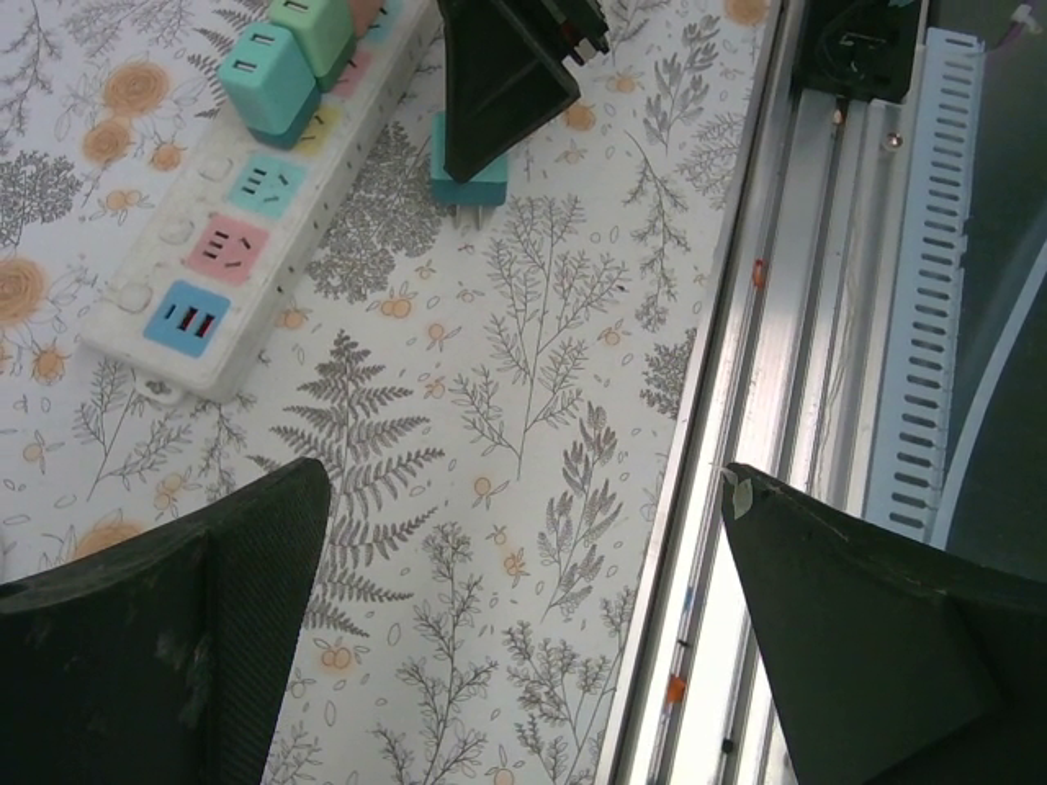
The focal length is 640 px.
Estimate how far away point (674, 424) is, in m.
0.341
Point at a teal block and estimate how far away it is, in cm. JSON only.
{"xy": [267, 77], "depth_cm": 31.1}
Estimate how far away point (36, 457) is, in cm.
33.2
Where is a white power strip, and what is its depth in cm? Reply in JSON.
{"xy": [187, 311], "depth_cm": 32.4}
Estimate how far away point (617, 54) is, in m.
0.408
